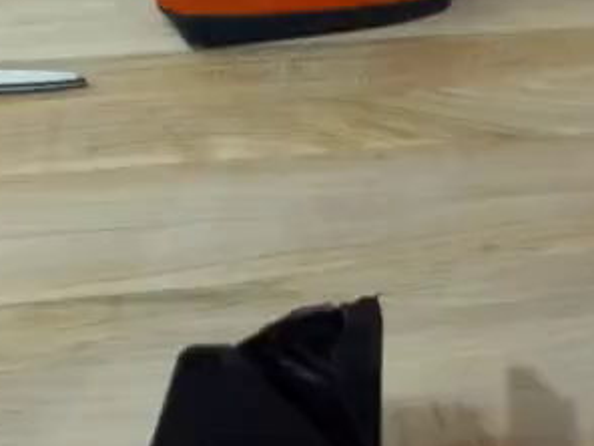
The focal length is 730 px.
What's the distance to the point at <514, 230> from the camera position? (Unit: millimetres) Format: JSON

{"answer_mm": 509}

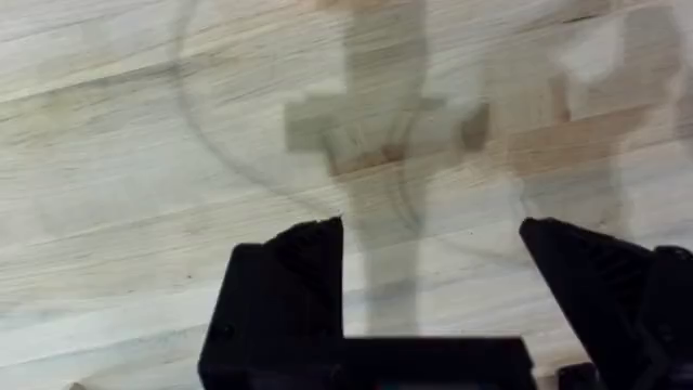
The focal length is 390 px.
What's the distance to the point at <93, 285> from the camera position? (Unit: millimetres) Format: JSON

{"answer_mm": 430}

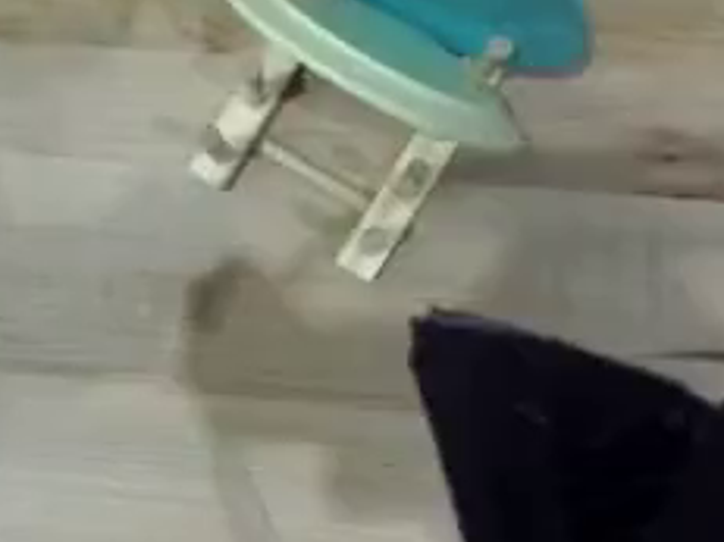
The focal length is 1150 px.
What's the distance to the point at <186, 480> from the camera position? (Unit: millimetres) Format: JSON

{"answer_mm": 459}

